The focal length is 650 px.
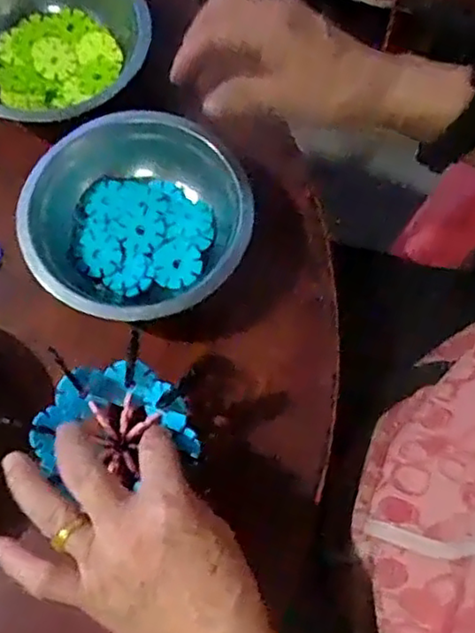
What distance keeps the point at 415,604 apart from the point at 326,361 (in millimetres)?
163

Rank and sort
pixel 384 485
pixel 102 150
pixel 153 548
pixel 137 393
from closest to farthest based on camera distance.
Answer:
pixel 153 548, pixel 384 485, pixel 137 393, pixel 102 150

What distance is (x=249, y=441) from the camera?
407 mm

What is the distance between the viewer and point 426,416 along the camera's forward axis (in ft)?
1.174

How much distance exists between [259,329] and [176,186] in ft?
0.386

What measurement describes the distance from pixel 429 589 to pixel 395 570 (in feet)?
0.067

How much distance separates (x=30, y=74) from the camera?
475mm

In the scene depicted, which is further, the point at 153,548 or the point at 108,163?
the point at 108,163

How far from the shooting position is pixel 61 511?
313mm

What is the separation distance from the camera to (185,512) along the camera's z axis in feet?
1.021

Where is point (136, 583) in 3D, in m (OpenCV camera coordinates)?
(-0.047, 0.124, 0.300)

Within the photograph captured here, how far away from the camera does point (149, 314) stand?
0.388 metres

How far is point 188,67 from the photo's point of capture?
383 millimetres

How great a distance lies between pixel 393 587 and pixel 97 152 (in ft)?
1.051

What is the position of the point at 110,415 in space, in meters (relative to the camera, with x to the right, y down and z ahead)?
(-0.076, 0.059, 0.387)

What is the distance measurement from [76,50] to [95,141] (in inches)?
4.04

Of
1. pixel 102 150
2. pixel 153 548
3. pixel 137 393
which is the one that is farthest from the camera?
pixel 102 150

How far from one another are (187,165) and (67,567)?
26.5 cm

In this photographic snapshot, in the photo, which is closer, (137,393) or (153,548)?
(153,548)

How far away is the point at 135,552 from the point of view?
302mm

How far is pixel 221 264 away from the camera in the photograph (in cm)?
38.6

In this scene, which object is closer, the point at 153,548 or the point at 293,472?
the point at 153,548

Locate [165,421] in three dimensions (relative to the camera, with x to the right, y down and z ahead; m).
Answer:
(-0.042, 0.061, 0.377)
